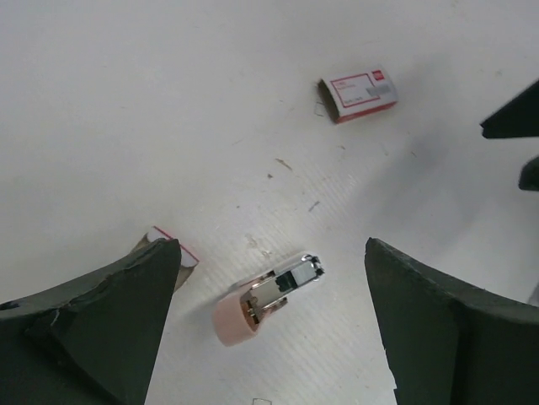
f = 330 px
Wider than 70 mm? I mean the red-and-white cardboard box at (x=356, y=94). Return JSON.
=> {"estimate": false}
